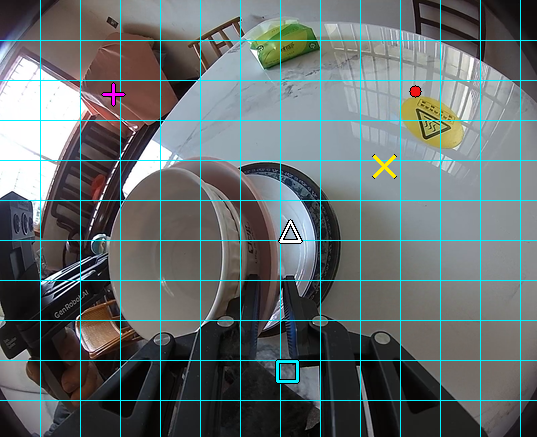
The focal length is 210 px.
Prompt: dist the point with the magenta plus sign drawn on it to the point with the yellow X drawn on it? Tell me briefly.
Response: About 2185 mm.

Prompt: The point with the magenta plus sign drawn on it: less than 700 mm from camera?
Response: no

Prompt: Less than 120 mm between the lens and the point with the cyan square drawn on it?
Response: no

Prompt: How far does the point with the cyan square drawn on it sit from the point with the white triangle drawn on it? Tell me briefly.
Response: Approximately 154 mm.

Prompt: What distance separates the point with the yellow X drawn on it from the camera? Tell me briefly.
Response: Around 200 mm.

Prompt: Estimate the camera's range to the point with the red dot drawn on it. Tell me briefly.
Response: Close to 197 mm.

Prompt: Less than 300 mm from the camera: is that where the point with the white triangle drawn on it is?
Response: yes

